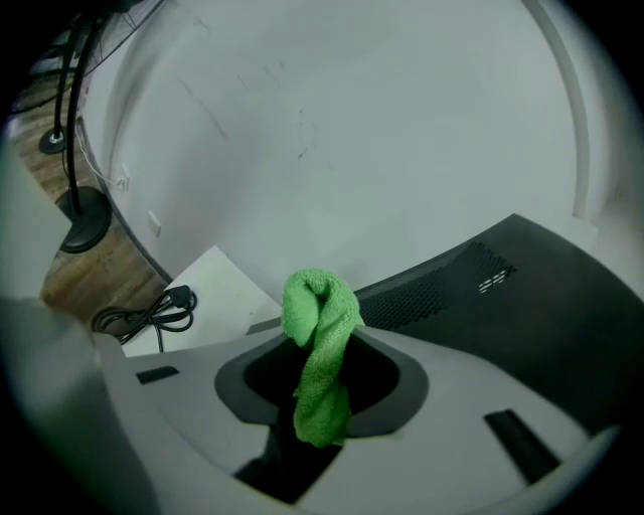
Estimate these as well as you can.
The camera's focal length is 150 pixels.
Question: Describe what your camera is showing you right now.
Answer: A green cloth is bunched up in front of a dark stand on a pale surface, with a large dark panel with small holes to the right. A coiled black cable lies on a white surface to the left. Behind them are a scuffed white wall, a wood-look floor and black stands with round bases.

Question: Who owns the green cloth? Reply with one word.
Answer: Unknown

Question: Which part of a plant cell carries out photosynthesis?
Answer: The chloroplast

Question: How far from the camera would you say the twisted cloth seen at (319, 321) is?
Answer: approximately 86mm

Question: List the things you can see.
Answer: I can see a green cloth, a coiled black cable, a dark panel with small holes, black stands with round bases, a white wall and a wood-look floor.

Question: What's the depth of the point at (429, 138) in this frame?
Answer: approximately 240mm

